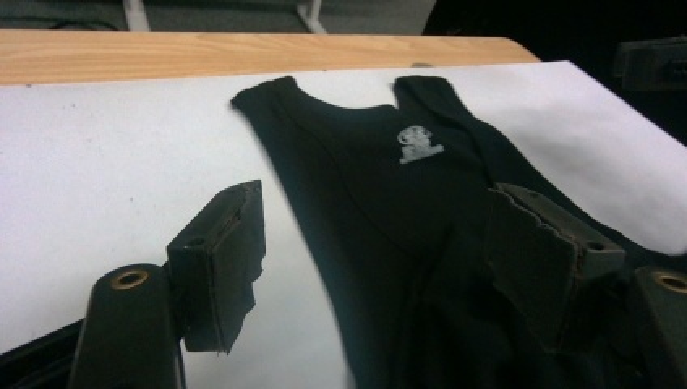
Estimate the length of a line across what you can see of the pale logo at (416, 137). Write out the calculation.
Actual size ≈ 2.5 cm
Edge pixels: (413, 125), (422, 158)
Apparent size = √((422 − 413)² + (158 − 125)²) = 34 px
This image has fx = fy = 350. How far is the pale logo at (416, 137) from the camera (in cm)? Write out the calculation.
Distance from the camera = focal length × actual size ÷ apparent size = 350 × 2.5 ÷ 34 = 25.7 cm
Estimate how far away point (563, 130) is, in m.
0.35
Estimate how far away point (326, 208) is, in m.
0.20
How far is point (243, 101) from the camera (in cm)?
23.8
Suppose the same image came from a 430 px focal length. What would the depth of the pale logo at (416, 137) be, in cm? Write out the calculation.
Distance from the camera = focal length × actual size ÷ apparent size = 430 × 2.5 ÷ 34 = 31.6 cm
